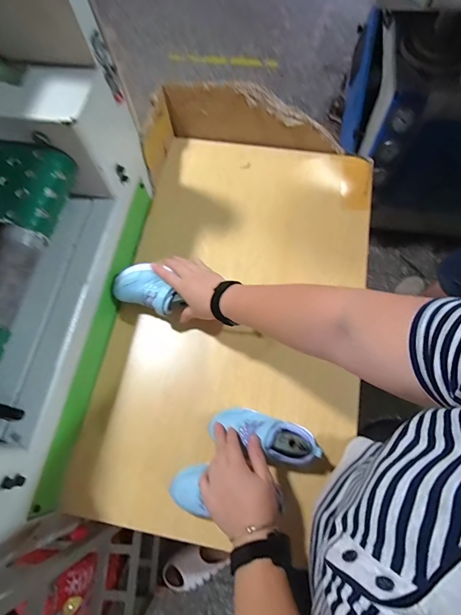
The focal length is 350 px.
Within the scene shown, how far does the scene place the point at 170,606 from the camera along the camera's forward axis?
111.6cm

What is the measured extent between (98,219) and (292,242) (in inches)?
15.23

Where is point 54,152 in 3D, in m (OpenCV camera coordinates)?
(-0.268, -0.236, 0.533)

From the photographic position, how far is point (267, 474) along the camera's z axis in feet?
1.575

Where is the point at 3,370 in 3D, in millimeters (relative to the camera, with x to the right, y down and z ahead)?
(-342, 95, 528)

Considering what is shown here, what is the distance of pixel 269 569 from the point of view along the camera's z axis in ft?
1.327

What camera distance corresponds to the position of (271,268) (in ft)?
2.371

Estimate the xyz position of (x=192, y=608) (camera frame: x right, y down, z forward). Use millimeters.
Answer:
(-123, 965, 1121)

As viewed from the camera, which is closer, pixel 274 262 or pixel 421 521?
pixel 421 521

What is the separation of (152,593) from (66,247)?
1059 millimetres

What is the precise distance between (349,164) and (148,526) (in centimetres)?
82.0

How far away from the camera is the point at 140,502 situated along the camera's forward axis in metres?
0.576

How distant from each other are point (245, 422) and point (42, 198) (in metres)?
0.455

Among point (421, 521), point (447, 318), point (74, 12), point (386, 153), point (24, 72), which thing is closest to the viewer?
point (421, 521)

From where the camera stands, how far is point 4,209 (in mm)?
492

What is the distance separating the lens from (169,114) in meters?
0.814

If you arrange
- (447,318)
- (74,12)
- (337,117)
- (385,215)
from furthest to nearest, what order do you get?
1. (337,117)
2. (385,215)
3. (74,12)
4. (447,318)

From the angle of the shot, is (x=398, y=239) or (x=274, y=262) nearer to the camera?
(x=274, y=262)

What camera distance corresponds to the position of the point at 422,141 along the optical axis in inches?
41.05

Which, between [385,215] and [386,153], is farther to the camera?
[385,215]

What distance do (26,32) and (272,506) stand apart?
2.353ft

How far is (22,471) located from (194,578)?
918 millimetres

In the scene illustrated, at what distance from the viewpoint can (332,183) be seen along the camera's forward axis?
79.3 cm
